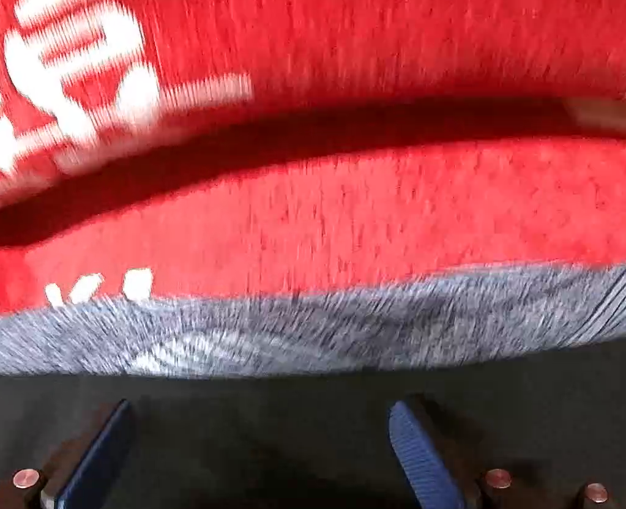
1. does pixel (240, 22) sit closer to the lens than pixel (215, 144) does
yes
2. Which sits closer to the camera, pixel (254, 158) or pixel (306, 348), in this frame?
pixel (306, 348)
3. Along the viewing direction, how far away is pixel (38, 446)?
~12 centimeters
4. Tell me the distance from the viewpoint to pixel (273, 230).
~16 centimeters
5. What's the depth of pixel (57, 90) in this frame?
~12 centimeters
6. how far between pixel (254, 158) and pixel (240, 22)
~7 centimeters
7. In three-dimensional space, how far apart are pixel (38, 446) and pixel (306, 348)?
~13 centimeters
